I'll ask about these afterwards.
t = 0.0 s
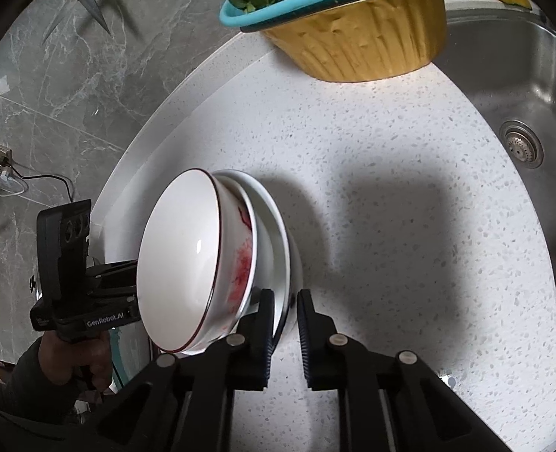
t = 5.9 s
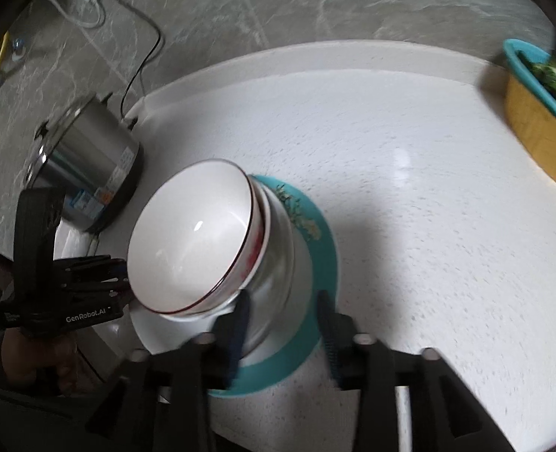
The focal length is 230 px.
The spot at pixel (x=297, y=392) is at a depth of 0.166m.
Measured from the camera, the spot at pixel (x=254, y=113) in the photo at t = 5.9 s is 0.360m away.
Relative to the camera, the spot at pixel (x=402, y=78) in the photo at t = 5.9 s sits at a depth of 0.300m.
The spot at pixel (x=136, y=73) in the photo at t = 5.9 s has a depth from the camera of 0.463m.
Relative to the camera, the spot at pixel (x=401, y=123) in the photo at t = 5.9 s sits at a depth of 0.253m.
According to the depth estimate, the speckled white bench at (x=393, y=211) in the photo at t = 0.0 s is 0.147m from the camera.
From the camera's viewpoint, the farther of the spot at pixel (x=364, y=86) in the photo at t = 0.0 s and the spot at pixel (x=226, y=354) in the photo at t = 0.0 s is the spot at pixel (x=364, y=86) in the photo at t = 0.0 s.
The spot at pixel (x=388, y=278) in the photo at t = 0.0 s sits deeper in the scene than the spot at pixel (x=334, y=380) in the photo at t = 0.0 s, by 0.075m.
